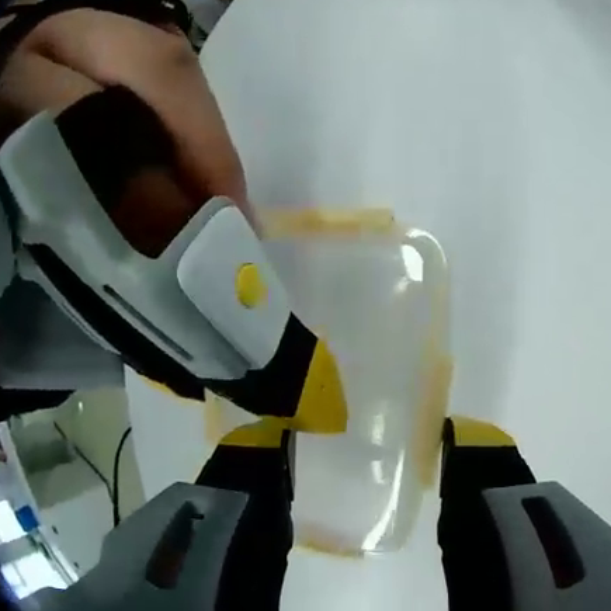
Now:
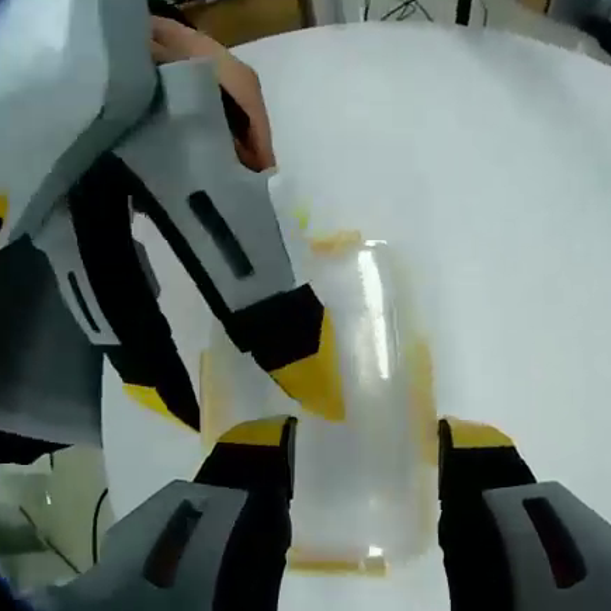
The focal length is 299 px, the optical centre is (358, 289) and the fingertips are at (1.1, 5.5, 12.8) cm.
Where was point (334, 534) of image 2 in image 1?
[339, 518]
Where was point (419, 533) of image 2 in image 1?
[422, 519]
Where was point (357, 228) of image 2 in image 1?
[389, 205]
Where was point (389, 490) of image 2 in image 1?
[396, 478]
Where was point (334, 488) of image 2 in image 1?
[341, 474]
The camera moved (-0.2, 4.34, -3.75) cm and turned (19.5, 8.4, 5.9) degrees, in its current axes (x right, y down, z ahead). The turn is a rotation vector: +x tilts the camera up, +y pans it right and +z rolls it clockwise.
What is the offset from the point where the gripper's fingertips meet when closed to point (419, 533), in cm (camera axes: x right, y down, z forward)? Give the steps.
Match in image 1: (422, 519)
Lens distortion: large, but it has little effect on this depth
Without the rotation = (422, 519) rotated by (-19.5, -8.4, -5.9) degrees = (434, 725)
Disparity in y = 725 - 533 = 192 px
Pixels from centre = 725 - 289 = 436 px
Depth = (focal length * move down - pixels from centre * move ahead) / disparity = (299 * 4.34 - 436 * (-3.75)) / 192 = (1297.66 - (-1635)) / 192 = 2932.66 / 192 = 15.3 cm
Right of the camera ~ 4.2 cm
Down from the camera ~ 16.9 cm
Offset = (right, down, depth) - fingertips = (4.2, 16.9, 15.3) - (1.1, 5.5, 12.8) = (3.1, 11.4, 2.5) cm
Between the fingers? no
